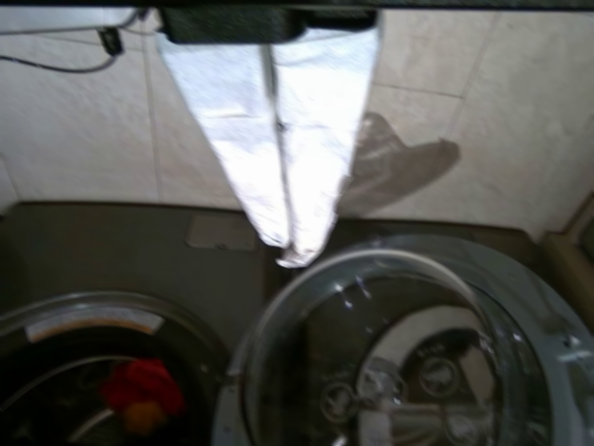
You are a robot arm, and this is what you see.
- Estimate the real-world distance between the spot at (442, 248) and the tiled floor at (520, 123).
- 50.1 cm.
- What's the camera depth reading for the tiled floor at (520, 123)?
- 91.9 cm.
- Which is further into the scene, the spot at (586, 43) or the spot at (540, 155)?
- The spot at (540, 155).
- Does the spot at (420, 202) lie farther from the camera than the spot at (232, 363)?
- Yep.
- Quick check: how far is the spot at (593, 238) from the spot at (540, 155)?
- 28.6 cm.
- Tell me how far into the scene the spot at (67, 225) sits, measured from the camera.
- 96.8 cm.
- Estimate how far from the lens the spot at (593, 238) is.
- 102.2 cm.
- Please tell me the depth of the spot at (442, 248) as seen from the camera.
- 63.5 cm.
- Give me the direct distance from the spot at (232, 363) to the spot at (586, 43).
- 95.9 cm.
